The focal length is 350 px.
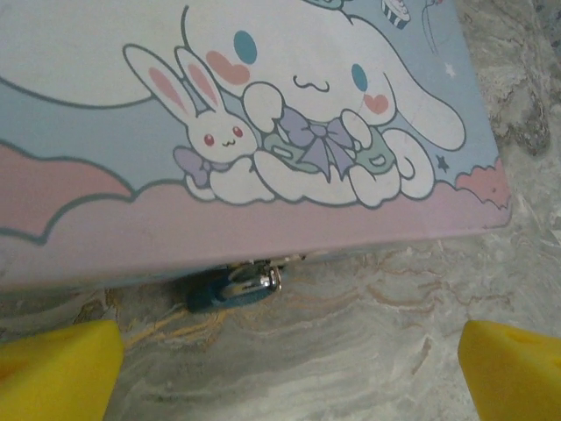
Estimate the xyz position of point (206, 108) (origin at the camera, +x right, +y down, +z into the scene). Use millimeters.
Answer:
(-15, -20, 66)

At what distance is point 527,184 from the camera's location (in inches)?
12.21

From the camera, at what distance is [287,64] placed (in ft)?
0.263

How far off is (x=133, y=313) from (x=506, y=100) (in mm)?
378

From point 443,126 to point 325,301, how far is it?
0.296 feet

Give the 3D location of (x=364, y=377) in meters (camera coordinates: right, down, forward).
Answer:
(0.037, 0.077, 0.159)

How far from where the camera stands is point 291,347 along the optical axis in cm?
14.3

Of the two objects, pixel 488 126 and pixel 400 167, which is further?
pixel 488 126

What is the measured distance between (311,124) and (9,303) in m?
0.101

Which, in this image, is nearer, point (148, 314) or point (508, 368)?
point (508, 368)

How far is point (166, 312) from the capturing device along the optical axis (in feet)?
0.398

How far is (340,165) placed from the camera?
0.081 meters

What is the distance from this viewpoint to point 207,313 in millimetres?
126

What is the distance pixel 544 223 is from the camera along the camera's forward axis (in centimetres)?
30.7

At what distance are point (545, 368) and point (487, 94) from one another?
0.322 metres

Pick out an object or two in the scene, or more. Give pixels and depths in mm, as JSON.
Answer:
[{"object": "pale cartoon-printed tin", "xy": [263, 132], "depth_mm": 71}, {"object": "padlock", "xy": [230, 288], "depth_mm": 103}]

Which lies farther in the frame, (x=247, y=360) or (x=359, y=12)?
(x=247, y=360)

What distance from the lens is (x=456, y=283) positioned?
8.43 inches
